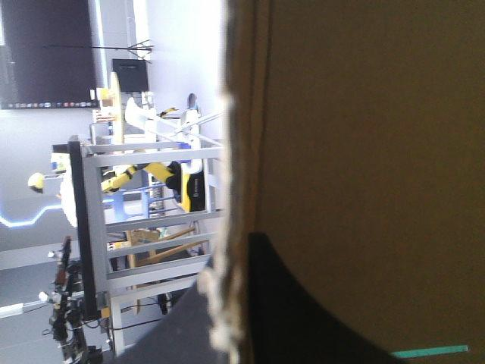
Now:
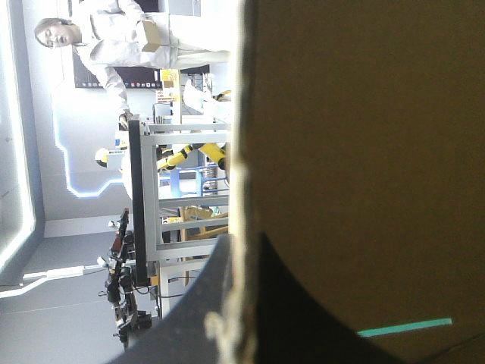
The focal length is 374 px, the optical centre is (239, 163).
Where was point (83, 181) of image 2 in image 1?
[15, 209]
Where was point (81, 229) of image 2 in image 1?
[15, 262]
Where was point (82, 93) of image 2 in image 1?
[10, 115]
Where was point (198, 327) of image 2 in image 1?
on the gripper
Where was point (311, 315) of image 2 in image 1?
on the gripper
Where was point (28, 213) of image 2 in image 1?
out of view
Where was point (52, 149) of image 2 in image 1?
out of view
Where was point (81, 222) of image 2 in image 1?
[15, 255]
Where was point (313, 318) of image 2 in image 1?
on the gripper
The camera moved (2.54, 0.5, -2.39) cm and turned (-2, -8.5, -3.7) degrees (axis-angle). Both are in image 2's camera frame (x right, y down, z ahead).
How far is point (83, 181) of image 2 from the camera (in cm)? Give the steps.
In image 1: (15, 209)
Lens distortion: small
With the camera's turn undone = (15, 209) rotated by (2, 8.5, 3.7) degrees = (83, 181)
Shift in x = 83 − 83 = 0 px, too small to triangulate
Depth by eye ≈ 506.0 cm
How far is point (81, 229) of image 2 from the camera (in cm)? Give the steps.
In image 1: (15, 262)
Lens distortion: small
With the camera's turn undone = (15, 262) rotated by (2, 8.5, 3.7) degrees = (81, 230)
Shift in y = 230 − 229 = 1 px, too small to triangulate
Depth by eye ≈ 512.1 cm
